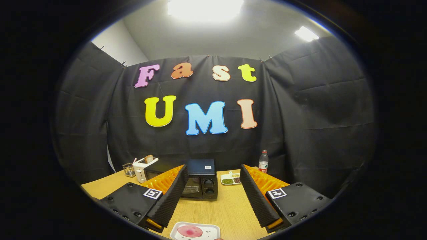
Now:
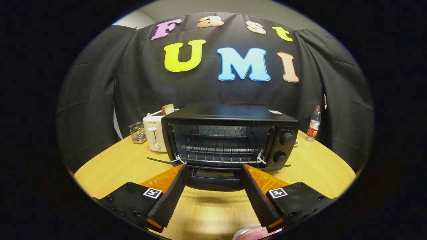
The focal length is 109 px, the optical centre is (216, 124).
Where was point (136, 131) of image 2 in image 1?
[128, 168]
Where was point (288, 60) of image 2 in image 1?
[247, 106]
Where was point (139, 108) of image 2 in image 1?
[128, 151]
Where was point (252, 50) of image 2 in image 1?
[213, 104]
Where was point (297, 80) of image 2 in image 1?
[255, 125]
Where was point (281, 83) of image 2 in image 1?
[238, 132]
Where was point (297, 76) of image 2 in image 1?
[256, 121]
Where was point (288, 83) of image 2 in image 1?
[245, 130]
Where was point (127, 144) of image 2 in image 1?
[122, 176]
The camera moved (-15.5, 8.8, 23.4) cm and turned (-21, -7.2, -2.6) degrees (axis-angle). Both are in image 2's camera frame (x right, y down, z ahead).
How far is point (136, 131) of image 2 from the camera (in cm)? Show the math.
Same point in image 1: (128, 168)
Lens distortion: too large to triangulate
Estimated depth ≈ 47.3 cm
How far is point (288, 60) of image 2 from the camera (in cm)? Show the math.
Same point in image 1: (247, 106)
Lens distortion: too large to triangulate
Estimated depth ≈ 57.8 cm
